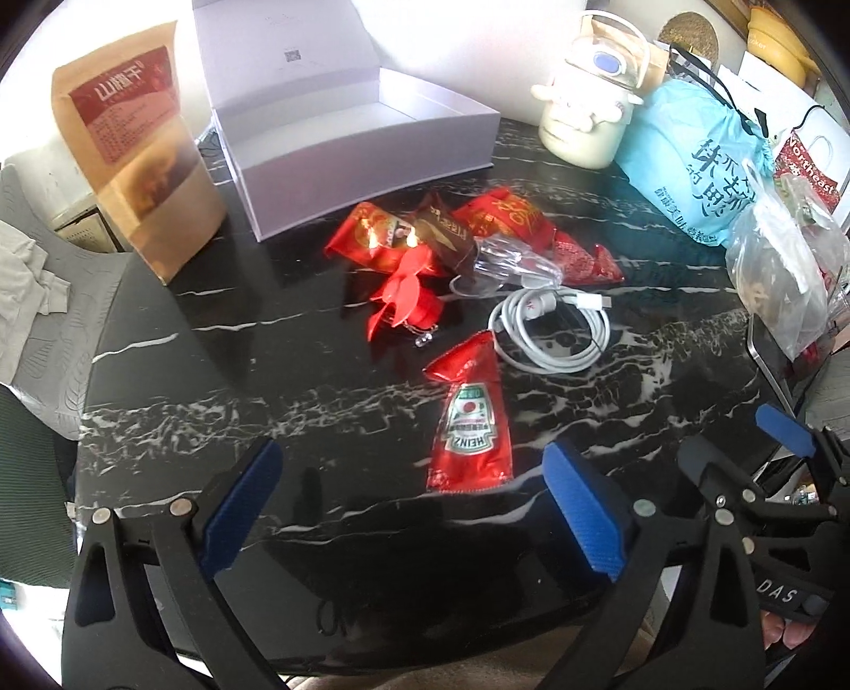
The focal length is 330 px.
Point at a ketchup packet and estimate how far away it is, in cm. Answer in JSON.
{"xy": [470, 456], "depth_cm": 13.6}
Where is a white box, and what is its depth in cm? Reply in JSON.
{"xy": [320, 130], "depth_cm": 30.1}
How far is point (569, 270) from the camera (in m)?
0.193
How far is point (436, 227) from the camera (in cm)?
16.4
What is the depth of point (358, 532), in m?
0.120
